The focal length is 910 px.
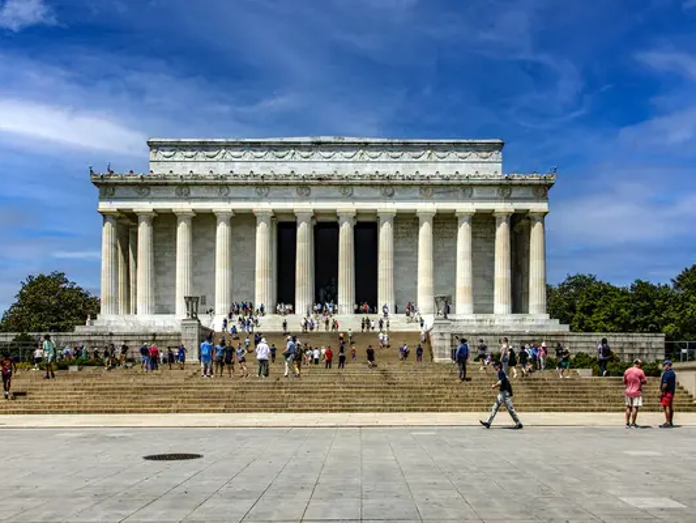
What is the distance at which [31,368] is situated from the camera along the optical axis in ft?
168

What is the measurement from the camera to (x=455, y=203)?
73821mm

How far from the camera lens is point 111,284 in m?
73.7

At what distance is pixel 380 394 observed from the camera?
36.8 m

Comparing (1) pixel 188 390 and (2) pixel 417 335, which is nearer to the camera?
(1) pixel 188 390

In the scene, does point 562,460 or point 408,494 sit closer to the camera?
point 408,494

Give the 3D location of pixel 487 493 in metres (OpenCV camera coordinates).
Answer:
(2.10, 3.48, 13.64)

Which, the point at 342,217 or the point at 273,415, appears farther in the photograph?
the point at 342,217

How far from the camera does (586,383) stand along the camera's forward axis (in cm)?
3871

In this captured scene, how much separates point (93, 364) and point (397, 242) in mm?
33541

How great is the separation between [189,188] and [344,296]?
50.0 feet

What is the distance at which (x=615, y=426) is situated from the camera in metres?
27.4

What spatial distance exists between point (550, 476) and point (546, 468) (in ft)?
3.42

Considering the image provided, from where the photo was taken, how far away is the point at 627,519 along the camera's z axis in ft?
38.1

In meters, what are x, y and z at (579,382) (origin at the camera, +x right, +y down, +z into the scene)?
(9.90, 5.17, 38.95)

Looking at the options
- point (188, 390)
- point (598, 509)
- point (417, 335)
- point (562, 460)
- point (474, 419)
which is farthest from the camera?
point (417, 335)

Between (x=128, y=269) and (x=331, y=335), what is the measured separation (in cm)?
2319

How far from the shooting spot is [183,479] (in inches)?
601

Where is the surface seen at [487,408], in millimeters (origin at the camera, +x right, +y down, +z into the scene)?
(5428, 5707, 35294)

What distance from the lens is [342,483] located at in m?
14.8

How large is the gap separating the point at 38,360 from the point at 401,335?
24.8m

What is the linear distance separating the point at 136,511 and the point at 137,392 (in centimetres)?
2589

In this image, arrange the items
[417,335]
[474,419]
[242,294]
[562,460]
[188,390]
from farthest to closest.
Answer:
[242,294]
[417,335]
[188,390]
[474,419]
[562,460]
